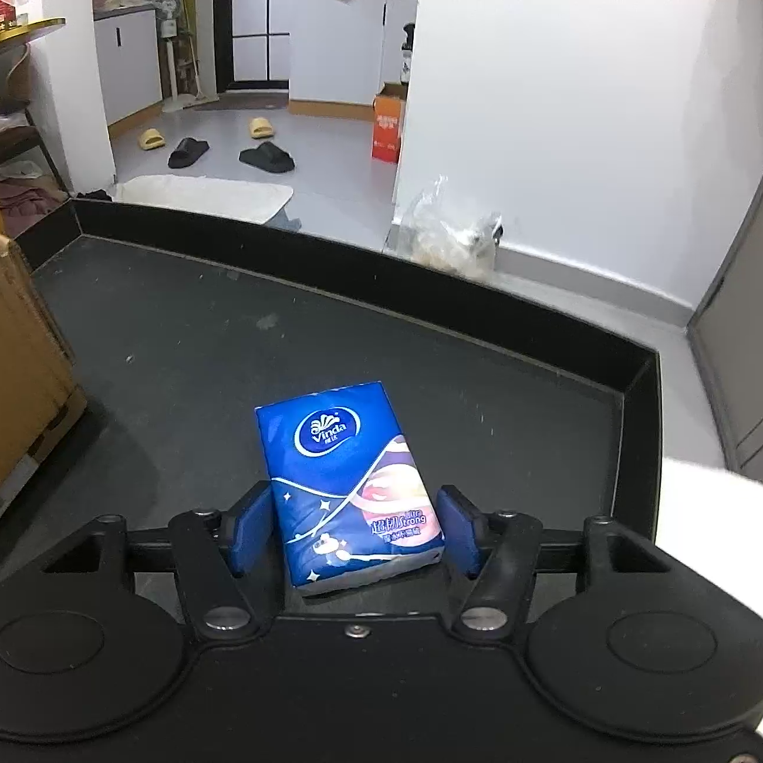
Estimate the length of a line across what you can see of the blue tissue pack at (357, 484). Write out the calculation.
Real size ≈ 4.4 cm
Opposite edges: (274, 502), (418, 472)
Size in pixels = √((418 - 274)² + (502 - 472)²) = 147 px
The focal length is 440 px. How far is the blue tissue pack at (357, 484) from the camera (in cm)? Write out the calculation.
Distance = focal length · real size / size in pixels = 440 · 4.4 / 147 = 13.2 cm
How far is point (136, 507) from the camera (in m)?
0.152
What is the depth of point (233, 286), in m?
0.233
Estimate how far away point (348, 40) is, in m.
1.531
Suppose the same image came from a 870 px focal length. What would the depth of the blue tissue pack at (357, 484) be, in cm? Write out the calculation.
Distance = focal length · real size / size in pixels = 870 · 4.4 / 147 = 26.0 cm
